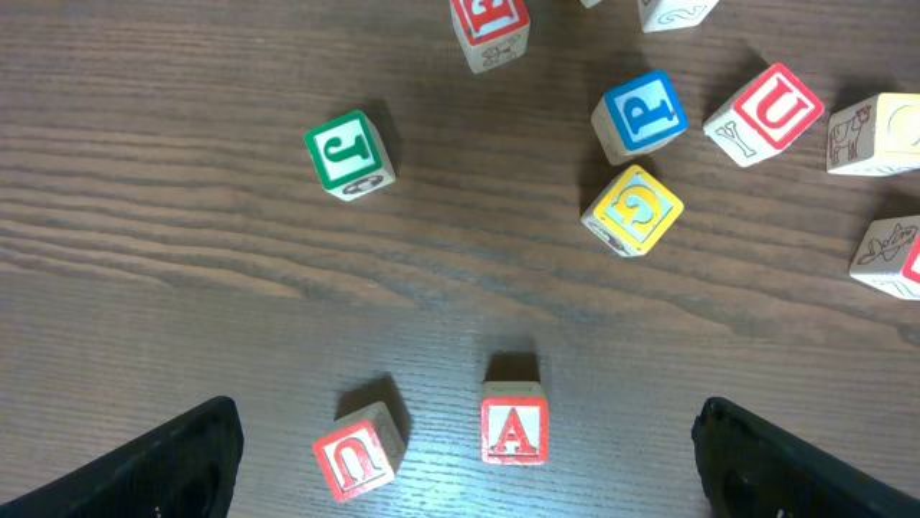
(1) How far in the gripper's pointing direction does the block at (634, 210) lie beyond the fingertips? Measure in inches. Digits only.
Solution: 4.9
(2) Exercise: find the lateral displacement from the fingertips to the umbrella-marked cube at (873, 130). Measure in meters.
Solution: right 0.181
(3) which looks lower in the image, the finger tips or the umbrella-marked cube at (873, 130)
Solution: the finger tips
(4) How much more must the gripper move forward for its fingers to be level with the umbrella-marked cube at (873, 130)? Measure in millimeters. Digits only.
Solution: 138
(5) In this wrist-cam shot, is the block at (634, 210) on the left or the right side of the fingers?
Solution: right
